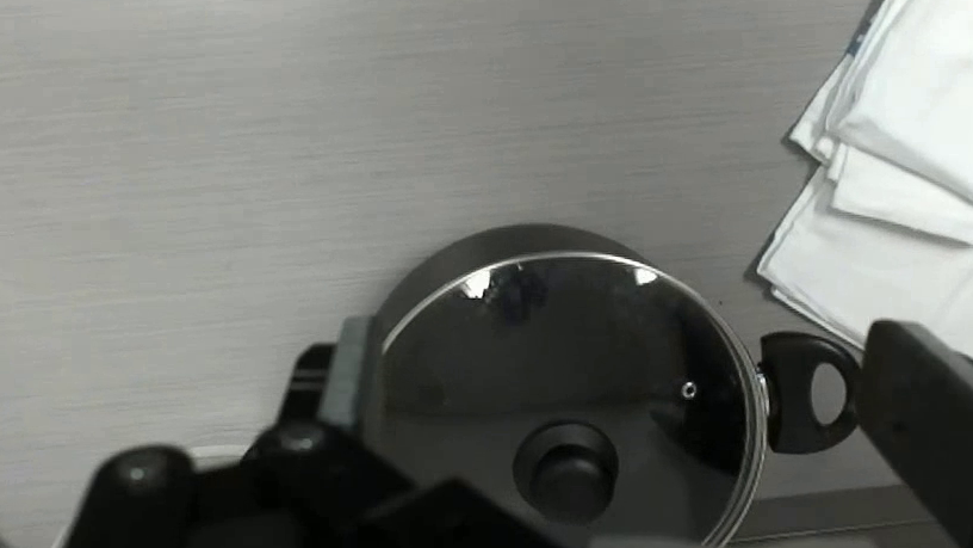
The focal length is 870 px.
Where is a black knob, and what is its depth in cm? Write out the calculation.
Pixel: (566, 456)
Edges: (514, 473), (615, 473)
Size in pixels = 615 - 514 = 101 px
True size: about 5.8 cm
Distance from the camera = focal length * true size / size in pixels = 870 * 5.8 / 101 = 50.0 cm
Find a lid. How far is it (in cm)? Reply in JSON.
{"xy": [572, 394], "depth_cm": 50.9}
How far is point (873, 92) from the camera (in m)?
0.566
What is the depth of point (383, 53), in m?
0.562
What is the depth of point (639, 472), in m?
0.516
